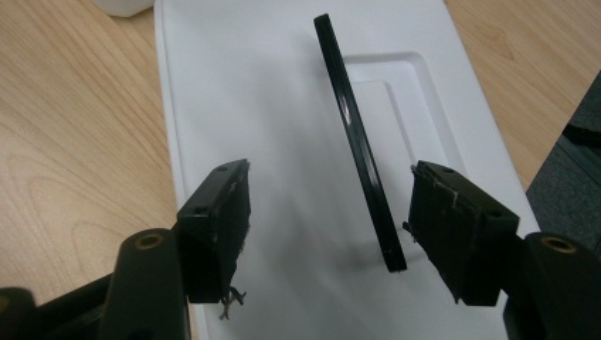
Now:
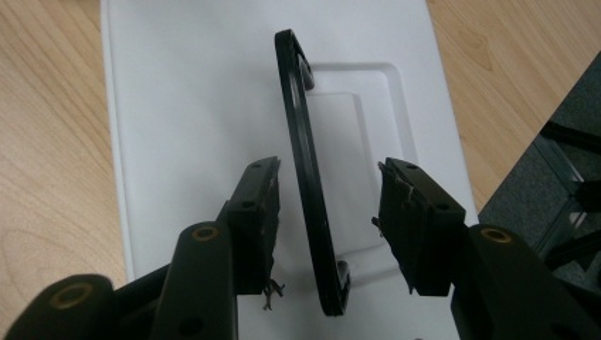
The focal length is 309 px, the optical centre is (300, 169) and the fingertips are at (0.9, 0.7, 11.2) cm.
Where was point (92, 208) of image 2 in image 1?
[150, 202]
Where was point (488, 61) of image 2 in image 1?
[508, 51]
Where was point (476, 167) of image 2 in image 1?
[516, 153]
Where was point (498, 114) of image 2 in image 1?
[527, 99]
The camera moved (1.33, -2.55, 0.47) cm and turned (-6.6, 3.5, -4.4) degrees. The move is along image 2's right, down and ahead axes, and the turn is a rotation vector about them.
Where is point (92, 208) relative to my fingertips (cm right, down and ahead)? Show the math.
Same point in image 1: (150, 202)
Lens distortion: small
With the camera's turn undone = (150, 202) rotated by (6.6, -3.5, 4.4) degrees = (126, 154)
Shift in y = 154 - 208 = -54 px
Pixels from centre = 154 - 169 = -15 px
Depth = (focal length * move down - pixels from centre * move ahead) / shift = (309 * (-2.55) - (-15) * 0.47) / (-54) = (-787.95 - (-7.05)) / (-54) = -780.9 / (-54) = 14.5 cm
Right of the camera = (x - centre x) * depth / focal length = (92 - 300) * 14.5 / 309 = -9.8 cm
Down from the camera = (y - centre y) * depth / focal length = (208 - 169) * 14.5 / 309 = 1.8 cm
Offset = (right, down, depth) - fingertips = (-9.8, 1.8, 14.5) - (0.9, 0.7, 11.2) = (-10.7, 1.1, 3.3) cm
Would closing now pinch that exact spot? no
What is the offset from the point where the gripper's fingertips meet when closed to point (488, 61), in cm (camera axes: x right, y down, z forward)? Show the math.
Same point in image 1: (508, 51)
Lens distortion: small
With the camera's turn undone = (508, 51) rotated by (6.6, -3.5, 4.4) degrees = (501, 30)
Shift in y = 30 - 61 = -31 px
Pixels from centre = 30 - 169 = -139 px
Depth = (focal length * move down - pixels from centre * move ahead) / shift = (309 * (-2.55) - (-139) * 0.47) / (-31) = (-787.95 - (-65.33)) / (-31) = -722.62 / (-31) = 23.3 cm
Right of the camera = (x - centre x) * depth / focal length = (488 - 300) * 23.3 / 309 = 14.2 cm
Down from the camera = (y - centre y) * depth / focal length = (61 - 169) * 23.3 / 309 = -8.1 cm
Offset = (right, down, depth) - fingertips = (14.2, -8.1, 23.3) - (0.9, 0.7, 11.2) = (13.3, -8.8, 12.1) cm
Would closing now pinch that exact spot? no
